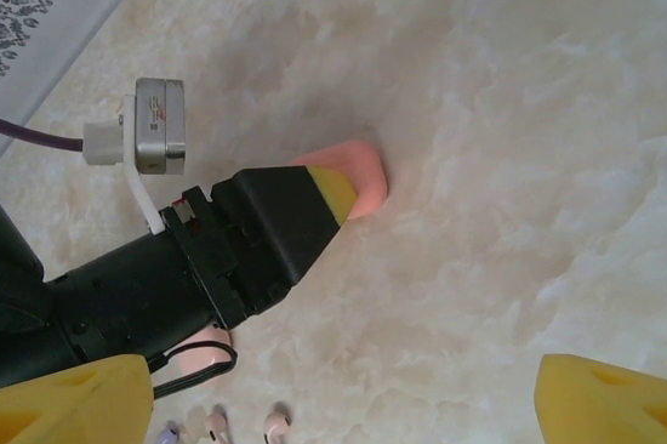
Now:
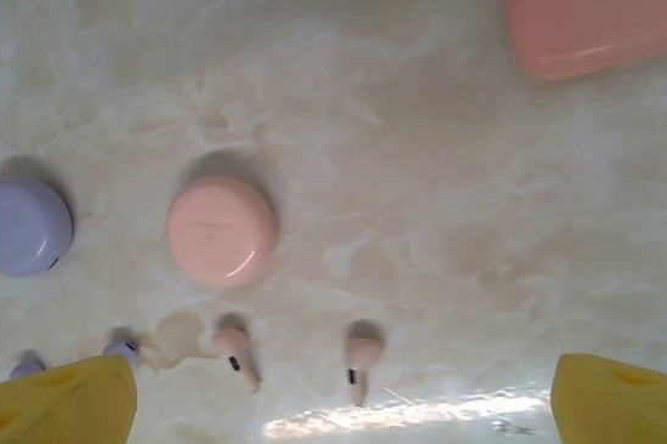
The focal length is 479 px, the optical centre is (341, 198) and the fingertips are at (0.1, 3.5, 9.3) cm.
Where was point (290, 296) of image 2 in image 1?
[244, 388]
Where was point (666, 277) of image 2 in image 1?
[434, 348]
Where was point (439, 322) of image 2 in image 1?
[318, 398]
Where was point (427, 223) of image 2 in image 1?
[302, 330]
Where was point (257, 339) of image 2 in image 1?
[231, 421]
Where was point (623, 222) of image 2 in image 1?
[402, 312]
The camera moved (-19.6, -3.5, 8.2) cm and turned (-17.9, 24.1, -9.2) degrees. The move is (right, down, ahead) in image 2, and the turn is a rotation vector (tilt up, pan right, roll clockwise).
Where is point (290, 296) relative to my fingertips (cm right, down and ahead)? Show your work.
Same point in image 1: (244, 388)
Lens distortion: small
Without the rotation = (244, 388) rotated by (17.9, -24.1, 9.2) degrees = (-8, 211)
Parallax in x = -8 - 290 = -298 px
Pixels from centre = -8 - 341 = -349 px
Depth = (focal length · move right - pixels from centre · move ahead) / parallax = (479 · (-19.6) - (-349) · 8.2) / (-298) = (-9388.4 - (-2861.8)) / (-298) = -6526.6 / (-298) = 21.9 cm
Right of the camera = (x - centre x) · depth / focal length = (290 - 341) · 21.9 / 479 = -2.3 cm
Down from the camera = (y - centre y) · depth / focal length = (296 - 198) · 21.9 / 479 = 4.5 cm
Offset = (right, down, depth) - fingertips = (-2.3, 4.5, 21.9) - (0.1, 3.5, 9.3) = (-2.4, 1.0, 12.6) cm
Is that point where the fingertips would close? no
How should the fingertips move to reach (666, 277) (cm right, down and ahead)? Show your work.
Same point in image 1: (434, 348)
Lens distortion: small
Without the rotation = (434, 348) rotated by (17.9, -24.1, 9.2) degrees = (216, 189)
Parallax in x = 216 - 666 = -450 px
Pixels from centre = 216 - 341 = -125 px
Depth = (focal length · move right - pixels from centre · move ahead) / parallax = (479 · (-19.6) - (-125) · 8.2) / (-450) = (-9388.4 - (-1025)) / (-450) = -8363.4 / (-450) = 18.6 cm
Right of the camera ≈ 12.8 cm
Down from the camera ≈ 3.1 cm
Offset = (right, down, depth) - fingertips = (12.8, 3.1, 18.6) - (0.1, 3.5, 9.3) = (12.7, -0.4, 9.3) cm
Is that point where the fingertips would close? no
